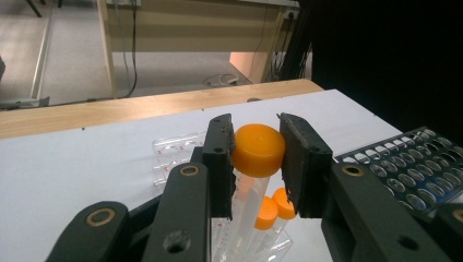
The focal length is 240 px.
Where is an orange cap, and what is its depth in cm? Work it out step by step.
Pixel: (258, 154)
Opposite edges: (236, 147), (282, 154)
Apparent size = sqrt((282 - 236)**2 + (154 - 147)**2) = 47 px
True size ~ 1.9 cm
Distance from the camera = focal length * true size / apparent size = 240 * 1.9 / 47 = 9.7 cm
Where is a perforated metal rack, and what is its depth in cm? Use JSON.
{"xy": [414, 161], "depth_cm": 31.4}
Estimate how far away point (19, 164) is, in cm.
28.8
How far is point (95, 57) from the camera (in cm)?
207.7
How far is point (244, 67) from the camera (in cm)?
217.9
